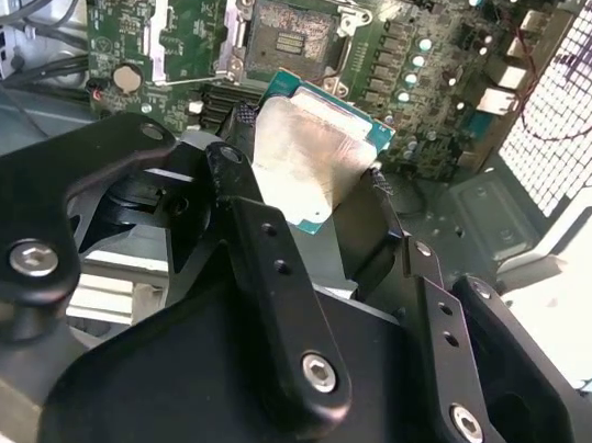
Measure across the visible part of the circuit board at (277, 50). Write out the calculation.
Actual size ≈ 29.6 cm
Edges: (90, 50), (506, 50)
Size in pixels = 506 - 90 = 416 px
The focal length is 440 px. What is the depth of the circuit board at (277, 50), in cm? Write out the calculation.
Distance = focal length * actual size / size in pixels = 440 * 29.6 / 416 = 31.3 cm
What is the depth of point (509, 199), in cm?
28.7
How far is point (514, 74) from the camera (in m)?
0.291
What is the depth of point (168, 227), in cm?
10.8
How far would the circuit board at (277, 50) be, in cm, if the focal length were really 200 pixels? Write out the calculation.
Distance = focal length * actual size / size in pixels = 200 * 29.6 / 416 = 14.2 cm
